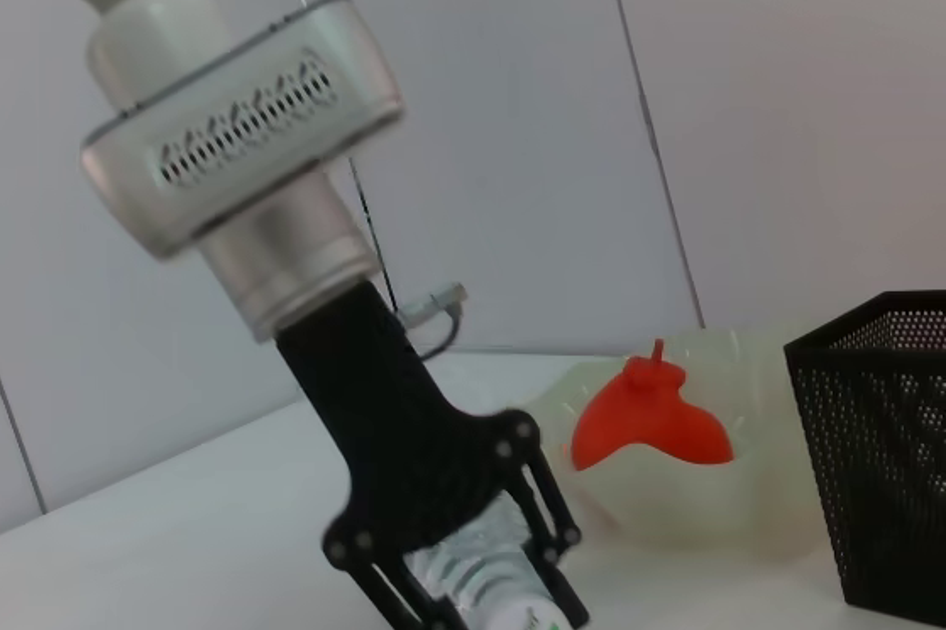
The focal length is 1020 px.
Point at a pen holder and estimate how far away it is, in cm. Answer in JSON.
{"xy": [879, 458], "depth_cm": 37.9}
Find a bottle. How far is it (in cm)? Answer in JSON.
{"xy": [508, 629], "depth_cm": 38.8}
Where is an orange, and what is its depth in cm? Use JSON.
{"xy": [650, 417], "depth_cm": 55.1}
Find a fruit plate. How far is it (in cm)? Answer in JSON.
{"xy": [709, 500], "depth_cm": 47.5}
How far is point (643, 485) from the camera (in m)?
0.483
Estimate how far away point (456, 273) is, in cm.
101.9
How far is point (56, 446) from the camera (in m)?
0.927
